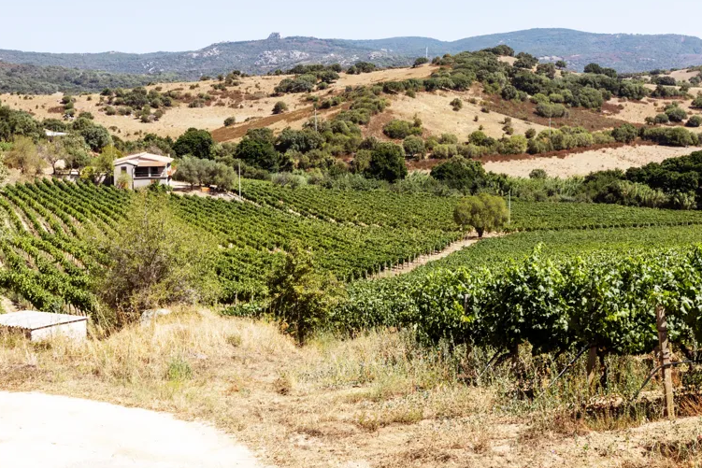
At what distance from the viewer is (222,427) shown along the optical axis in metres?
11.3

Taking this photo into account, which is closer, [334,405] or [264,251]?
[334,405]

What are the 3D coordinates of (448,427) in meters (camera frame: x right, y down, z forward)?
(1.41, 2.80, 10.54)

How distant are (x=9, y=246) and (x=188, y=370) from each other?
117ft

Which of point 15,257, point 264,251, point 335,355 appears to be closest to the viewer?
point 335,355

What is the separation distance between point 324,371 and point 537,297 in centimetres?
462

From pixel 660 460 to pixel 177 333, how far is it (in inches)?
488

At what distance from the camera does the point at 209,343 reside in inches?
686

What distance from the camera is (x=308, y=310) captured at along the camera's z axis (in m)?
23.7

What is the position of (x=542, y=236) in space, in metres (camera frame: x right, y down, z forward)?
(17.57, 0.26, 66.74)

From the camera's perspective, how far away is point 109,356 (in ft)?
51.6

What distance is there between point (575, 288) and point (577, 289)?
0.05 metres

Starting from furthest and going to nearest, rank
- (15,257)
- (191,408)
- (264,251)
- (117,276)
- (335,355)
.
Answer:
(264,251) → (15,257) → (117,276) → (335,355) → (191,408)

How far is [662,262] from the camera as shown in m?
18.3

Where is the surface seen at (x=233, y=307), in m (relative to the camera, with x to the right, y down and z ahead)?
(-5.45, 3.41, 33.22)

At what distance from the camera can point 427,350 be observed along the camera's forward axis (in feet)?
55.6

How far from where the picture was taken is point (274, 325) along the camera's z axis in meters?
22.6

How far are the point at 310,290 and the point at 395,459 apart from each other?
14.3 meters

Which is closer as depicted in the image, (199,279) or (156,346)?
(156,346)

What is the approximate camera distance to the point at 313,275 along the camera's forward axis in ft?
79.8

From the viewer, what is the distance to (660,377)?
12803 millimetres

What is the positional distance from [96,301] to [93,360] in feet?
33.4

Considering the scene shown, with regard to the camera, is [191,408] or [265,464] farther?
[191,408]
